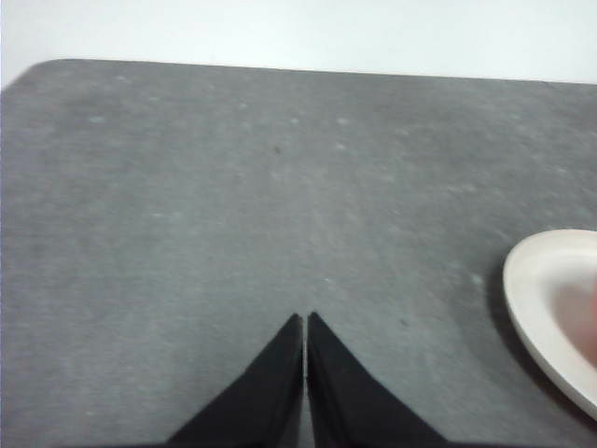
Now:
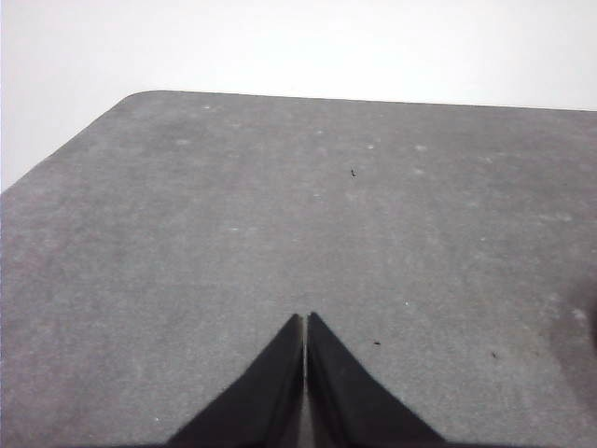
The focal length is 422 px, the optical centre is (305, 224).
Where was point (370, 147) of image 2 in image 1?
[294, 121]
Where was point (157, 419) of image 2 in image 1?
[90, 413]
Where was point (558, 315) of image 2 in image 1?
[458, 281]
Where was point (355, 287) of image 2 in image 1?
[280, 267]
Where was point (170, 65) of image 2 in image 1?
[77, 31]
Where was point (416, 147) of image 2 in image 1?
[338, 120]
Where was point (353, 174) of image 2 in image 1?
[277, 151]
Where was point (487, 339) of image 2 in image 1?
[397, 307]
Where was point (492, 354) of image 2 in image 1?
[402, 321]
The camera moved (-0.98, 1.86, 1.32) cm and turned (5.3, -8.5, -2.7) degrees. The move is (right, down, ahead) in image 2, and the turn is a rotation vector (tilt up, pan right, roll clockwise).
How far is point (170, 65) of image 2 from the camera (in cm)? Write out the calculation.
In image 1: (77, 31)
Lens distortion: small
With the camera's turn undone = (77, 31) rotated by (-5.3, 8.5, 2.7) degrees = (166, 79)
Shift in y = 79 - 65 = 14 px
Pixels from centre = 79 - 224 = -145 px
Depth = (focal length * move down - pixels from centre * move ahead) / shift = (422 * 1.86 - (-145) * 1.32) / 14 = (784.92 - (-191.4)) / 14 = 976.32 / 14 = 69.7 cm
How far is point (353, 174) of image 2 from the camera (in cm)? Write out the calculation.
In image 1: (277, 151)
Lens distortion: small
With the camera's turn undone = (277, 151) rotated by (-5.3, 8.5, 2.7) degrees = (342, 191)
Shift in y = 191 - 174 = 17 px
Pixels from centre = 191 - 224 = -33 px
Depth = (focal length * move down - pixels from centre * move ahead) / shift = (422 * 1.86 - (-33) * 1.32) / 17 = (784.92 - (-43.56)) / 17 = 828.48 / 17 = 48.7 cm
